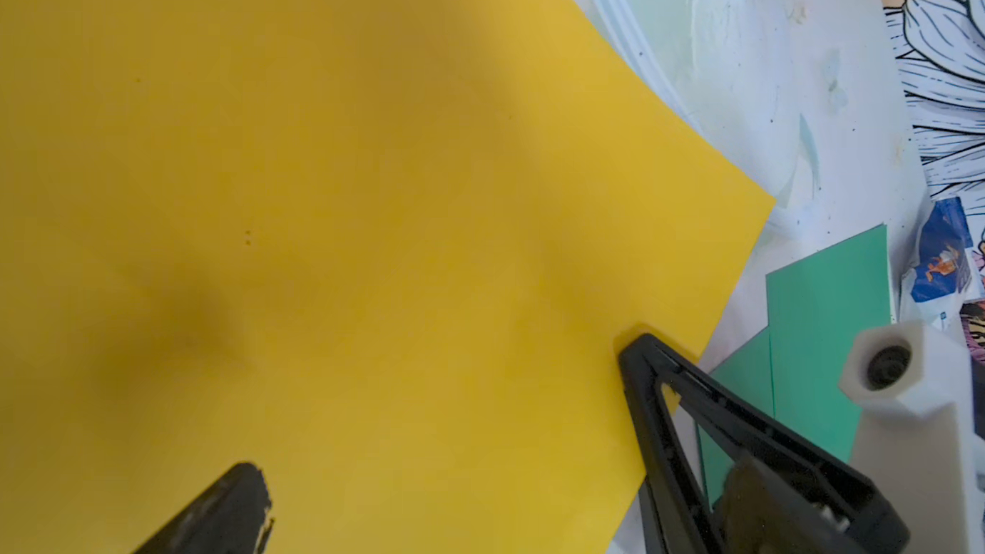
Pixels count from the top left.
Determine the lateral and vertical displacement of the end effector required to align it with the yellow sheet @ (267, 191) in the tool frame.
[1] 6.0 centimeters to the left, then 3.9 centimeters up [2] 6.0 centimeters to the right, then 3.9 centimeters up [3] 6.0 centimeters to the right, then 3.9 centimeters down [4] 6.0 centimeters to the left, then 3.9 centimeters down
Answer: 1
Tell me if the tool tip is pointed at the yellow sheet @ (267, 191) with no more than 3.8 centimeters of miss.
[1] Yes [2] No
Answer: 2
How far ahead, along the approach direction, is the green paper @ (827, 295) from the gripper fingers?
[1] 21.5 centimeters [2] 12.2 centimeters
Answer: 1
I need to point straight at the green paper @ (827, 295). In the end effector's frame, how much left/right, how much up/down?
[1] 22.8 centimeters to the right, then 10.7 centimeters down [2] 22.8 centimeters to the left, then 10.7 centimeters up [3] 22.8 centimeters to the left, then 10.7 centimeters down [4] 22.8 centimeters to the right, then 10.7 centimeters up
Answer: 1
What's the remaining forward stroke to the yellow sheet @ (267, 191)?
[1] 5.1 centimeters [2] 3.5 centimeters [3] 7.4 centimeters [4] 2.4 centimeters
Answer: 1
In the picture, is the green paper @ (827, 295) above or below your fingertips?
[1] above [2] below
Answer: 1
